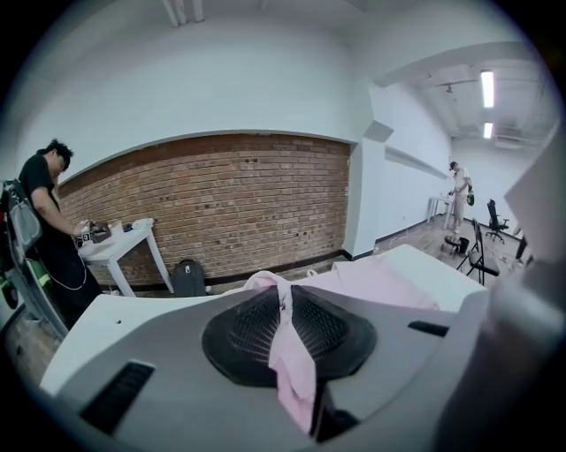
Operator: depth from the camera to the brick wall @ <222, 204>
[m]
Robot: Roughly 1.100 metres from the viewpoint.
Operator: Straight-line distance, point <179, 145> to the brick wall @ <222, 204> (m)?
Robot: Approximately 0.626 metres.
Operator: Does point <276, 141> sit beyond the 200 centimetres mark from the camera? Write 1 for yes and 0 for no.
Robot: 0
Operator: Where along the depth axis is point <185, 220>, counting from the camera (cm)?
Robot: Depth: 102.5 centimetres.
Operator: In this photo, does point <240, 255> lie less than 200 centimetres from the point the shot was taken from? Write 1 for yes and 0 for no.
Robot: 1
